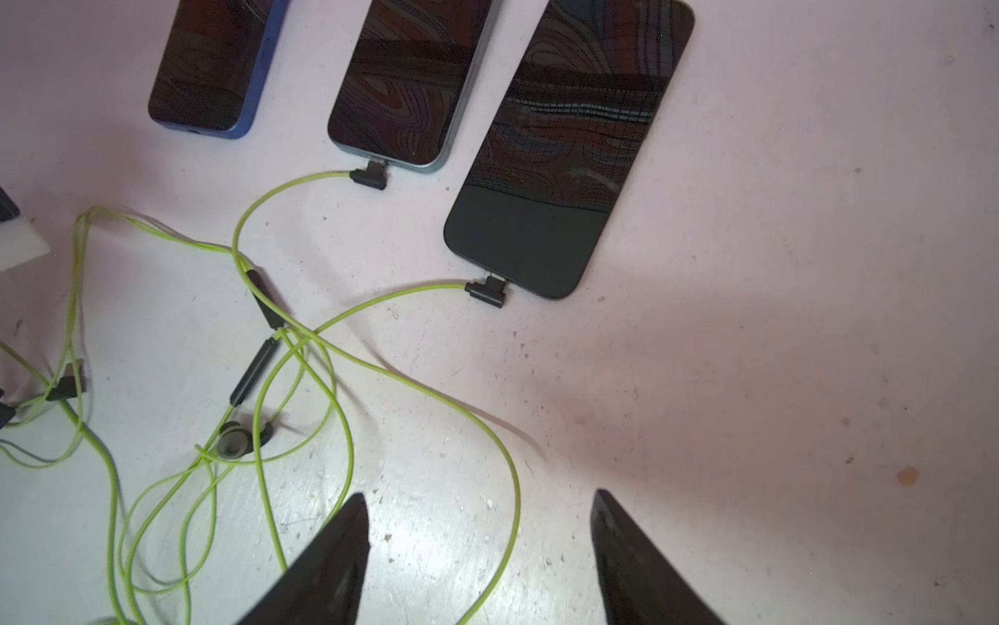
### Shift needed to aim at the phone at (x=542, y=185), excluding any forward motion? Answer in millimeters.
You'd go 28 mm right and 63 mm up.

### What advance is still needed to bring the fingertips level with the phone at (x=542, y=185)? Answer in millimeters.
It's 117 mm.

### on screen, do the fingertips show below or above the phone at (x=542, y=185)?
The fingertips appear below the phone at (x=542, y=185) in the picture.

